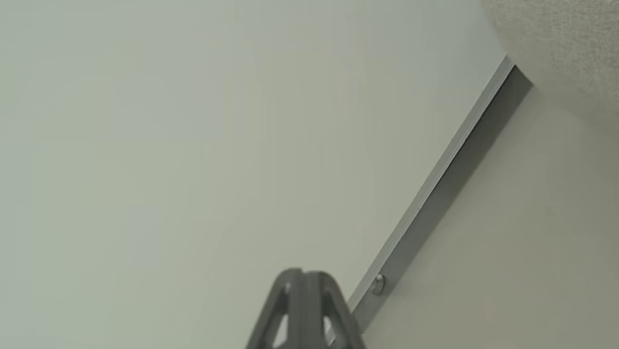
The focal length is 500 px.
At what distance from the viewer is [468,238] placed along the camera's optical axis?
72.6 centimetres

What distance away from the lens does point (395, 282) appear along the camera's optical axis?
843 millimetres

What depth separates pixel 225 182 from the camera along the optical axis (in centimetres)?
67.3

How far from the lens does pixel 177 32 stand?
0.586m

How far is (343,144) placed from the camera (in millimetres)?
687

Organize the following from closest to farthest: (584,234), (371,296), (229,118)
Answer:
(584,234) < (229,118) < (371,296)

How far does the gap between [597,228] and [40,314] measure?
0.749 m

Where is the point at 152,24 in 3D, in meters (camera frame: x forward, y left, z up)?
(0.576, 0.179, 0.169)

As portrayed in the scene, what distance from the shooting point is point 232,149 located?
0.656 meters

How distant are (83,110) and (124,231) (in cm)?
17.4

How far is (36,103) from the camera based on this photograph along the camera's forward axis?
1.903ft

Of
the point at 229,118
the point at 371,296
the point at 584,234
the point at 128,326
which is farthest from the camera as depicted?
the point at 371,296

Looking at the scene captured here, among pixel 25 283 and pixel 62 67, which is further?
pixel 25 283

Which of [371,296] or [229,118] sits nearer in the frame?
[229,118]

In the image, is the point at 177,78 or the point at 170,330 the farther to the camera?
the point at 170,330

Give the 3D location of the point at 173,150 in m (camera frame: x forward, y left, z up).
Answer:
(0.639, 0.176, 0.030)

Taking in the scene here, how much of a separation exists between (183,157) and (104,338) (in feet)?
1.095

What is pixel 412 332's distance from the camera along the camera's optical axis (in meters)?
0.754

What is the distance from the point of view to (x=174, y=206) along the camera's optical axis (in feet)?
2.198

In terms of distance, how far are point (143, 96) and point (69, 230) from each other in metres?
0.217

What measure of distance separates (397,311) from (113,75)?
55.7cm

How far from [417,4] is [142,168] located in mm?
400

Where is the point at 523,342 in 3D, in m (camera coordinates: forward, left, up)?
(0.571, -0.255, -0.200)
